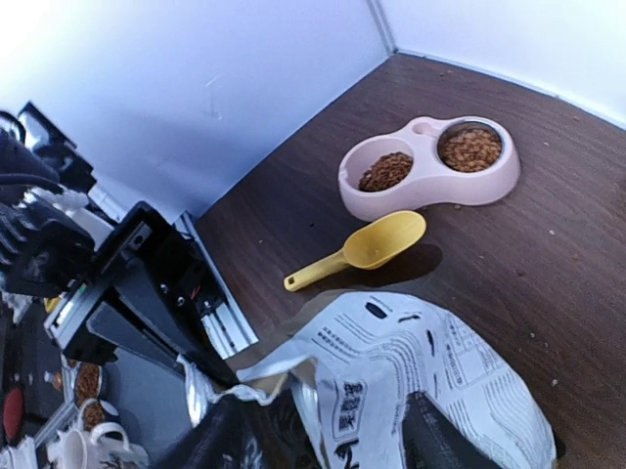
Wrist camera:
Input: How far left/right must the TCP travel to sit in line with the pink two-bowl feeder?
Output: From here, 6.6 inches right.
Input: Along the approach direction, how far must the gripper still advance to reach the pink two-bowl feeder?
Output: It's 15.8 inches.
